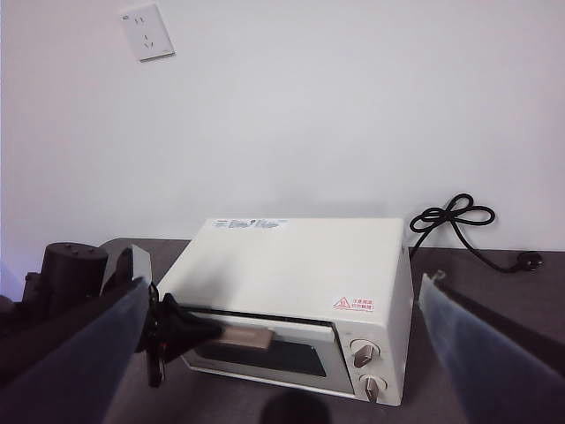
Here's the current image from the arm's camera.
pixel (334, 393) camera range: 59.5 cm
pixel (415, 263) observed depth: 81.6 cm
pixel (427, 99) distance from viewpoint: 66.4 cm
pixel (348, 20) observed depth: 63.0 cm
